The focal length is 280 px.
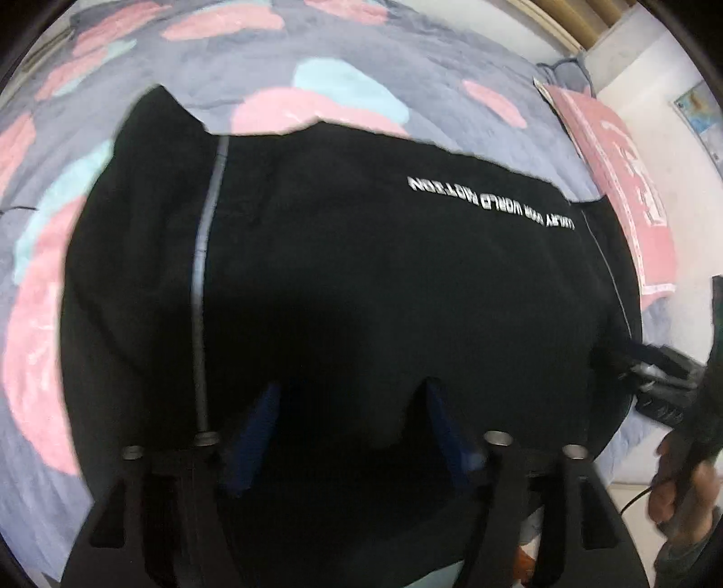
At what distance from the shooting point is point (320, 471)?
11.7 centimetres

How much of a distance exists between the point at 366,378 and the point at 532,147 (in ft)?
1.737

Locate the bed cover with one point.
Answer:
[253, 63]

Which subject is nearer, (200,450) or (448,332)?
(200,450)

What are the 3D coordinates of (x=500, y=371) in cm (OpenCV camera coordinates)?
(9.0, 4.1, 15.3)

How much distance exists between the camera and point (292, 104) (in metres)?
0.242

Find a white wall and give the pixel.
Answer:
[668,126]

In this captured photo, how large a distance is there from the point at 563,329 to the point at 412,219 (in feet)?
0.473

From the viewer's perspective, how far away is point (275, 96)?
23.9 centimetres

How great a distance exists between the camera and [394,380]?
0.453ft

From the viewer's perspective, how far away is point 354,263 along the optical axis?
0.152m

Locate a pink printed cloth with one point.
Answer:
(628, 180)

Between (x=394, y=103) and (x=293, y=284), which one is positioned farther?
(x=394, y=103)

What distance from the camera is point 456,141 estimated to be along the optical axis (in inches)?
12.10

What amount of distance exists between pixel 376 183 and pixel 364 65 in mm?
301

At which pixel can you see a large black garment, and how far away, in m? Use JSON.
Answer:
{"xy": [361, 281], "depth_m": 0.149}

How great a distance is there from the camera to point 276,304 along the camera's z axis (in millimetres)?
141

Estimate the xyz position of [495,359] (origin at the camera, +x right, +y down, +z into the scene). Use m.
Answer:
(0.086, 0.034, 0.154)

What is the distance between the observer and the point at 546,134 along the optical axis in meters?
0.440

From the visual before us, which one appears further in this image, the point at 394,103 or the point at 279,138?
the point at 394,103

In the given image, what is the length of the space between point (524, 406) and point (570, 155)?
694 millimetres
